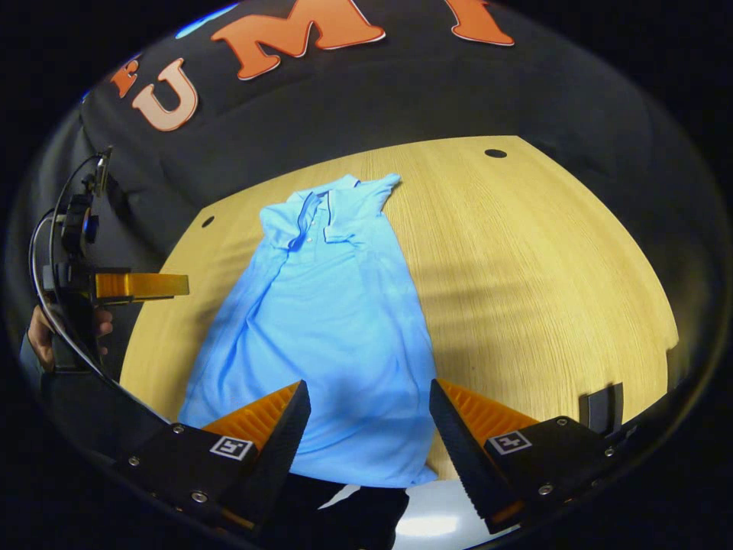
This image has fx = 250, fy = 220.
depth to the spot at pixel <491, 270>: 25.6 cm
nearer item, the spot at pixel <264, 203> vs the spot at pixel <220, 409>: the spot at pixel <220, 409>
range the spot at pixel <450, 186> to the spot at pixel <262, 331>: 39.3 cm
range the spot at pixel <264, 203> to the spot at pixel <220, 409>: 52.3 cm
